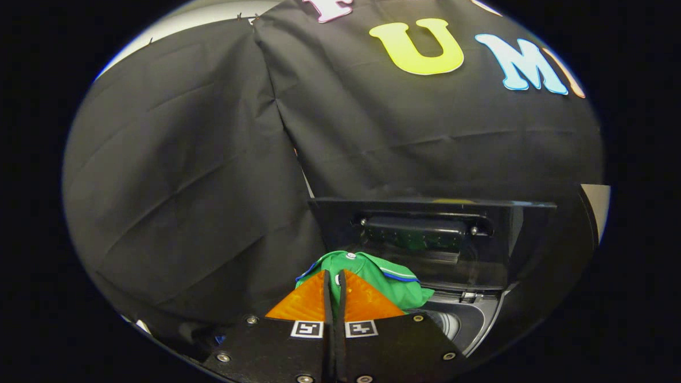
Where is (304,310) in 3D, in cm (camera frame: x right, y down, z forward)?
(-1.9, 7.4, 8.1)

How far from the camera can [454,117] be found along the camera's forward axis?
0.525m

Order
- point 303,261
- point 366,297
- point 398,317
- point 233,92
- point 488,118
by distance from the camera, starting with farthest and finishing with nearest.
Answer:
point 303,261 → point 233,92 → point 488,118 → point 366,297 → point 398,317

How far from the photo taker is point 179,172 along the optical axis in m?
0.432

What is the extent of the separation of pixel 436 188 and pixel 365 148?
328 mm

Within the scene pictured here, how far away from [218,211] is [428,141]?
0.785 metres

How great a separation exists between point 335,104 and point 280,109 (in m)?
0.231

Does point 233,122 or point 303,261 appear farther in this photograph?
point 303,261

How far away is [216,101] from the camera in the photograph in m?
0.504

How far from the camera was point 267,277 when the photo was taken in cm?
65.8

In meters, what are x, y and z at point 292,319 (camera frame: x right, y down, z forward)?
(-0.024, 0.074, 0.072)

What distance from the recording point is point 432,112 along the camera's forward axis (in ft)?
1.811

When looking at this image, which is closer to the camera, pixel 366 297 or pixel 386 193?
pixel 366 297

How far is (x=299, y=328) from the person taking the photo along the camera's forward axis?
60 millimetres

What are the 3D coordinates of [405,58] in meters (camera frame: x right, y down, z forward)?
(0.239, -0.560, 0.489)

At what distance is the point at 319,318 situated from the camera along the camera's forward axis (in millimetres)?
74

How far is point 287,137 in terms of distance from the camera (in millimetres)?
705

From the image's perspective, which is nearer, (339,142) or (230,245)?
(230,245)

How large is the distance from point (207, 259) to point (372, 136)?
788 millimetres

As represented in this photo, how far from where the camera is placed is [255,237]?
2.101ft

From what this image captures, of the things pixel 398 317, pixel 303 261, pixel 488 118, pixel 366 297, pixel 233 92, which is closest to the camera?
pixel 398 317

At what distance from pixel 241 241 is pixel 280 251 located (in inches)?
6.77

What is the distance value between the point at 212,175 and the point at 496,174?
3.332 feet
